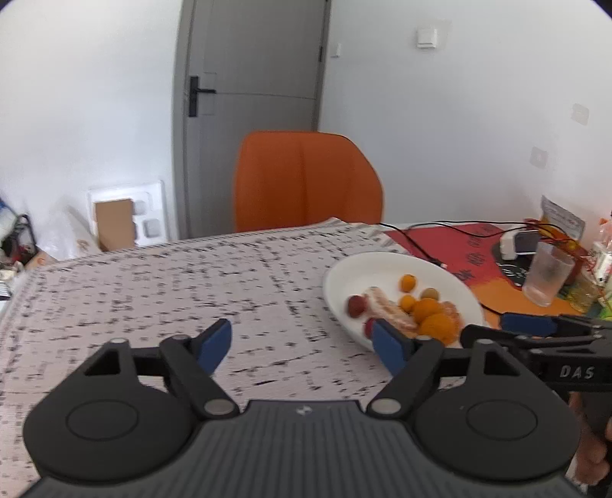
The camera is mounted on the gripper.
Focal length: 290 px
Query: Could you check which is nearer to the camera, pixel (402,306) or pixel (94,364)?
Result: Pixel (94,364)
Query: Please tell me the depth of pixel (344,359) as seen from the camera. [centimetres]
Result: 27.7 cm
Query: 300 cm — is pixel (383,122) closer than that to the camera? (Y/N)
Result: Y
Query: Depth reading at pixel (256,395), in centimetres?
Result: 22.9 cm
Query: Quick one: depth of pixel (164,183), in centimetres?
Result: 145.7 cm
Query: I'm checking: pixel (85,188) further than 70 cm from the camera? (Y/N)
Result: Y
